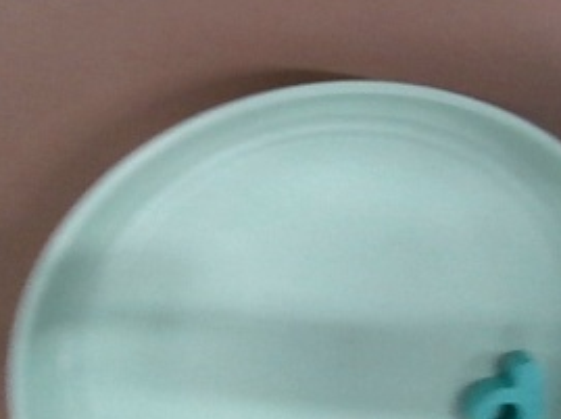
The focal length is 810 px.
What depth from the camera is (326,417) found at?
0.897 ft

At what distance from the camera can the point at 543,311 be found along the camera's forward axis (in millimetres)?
260

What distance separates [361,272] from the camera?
0.255 metres

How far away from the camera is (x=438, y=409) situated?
274mm

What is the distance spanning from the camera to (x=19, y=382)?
0.782ft

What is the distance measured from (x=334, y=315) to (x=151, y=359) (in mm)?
60

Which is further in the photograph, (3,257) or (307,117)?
(3,257)

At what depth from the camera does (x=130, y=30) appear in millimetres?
231

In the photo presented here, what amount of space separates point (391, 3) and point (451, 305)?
3.87 inches

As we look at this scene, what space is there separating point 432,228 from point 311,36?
0.070m

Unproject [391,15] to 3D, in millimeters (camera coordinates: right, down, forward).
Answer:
(32, -56, 230)

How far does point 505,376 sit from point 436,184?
0.238ft

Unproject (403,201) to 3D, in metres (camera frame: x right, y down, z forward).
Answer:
(0.038, -0.003, 0.246)

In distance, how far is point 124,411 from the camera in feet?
0.872

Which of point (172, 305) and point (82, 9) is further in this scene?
point (172, 305)

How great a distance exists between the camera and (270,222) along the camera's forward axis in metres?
0.248

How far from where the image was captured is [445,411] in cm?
27.4

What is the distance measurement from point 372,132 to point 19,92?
0.338 ft

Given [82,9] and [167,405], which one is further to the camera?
[167,405]

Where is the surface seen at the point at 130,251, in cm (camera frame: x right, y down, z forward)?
(-4.4, 1.2, 24.3)

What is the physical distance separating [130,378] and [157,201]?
0.063 m
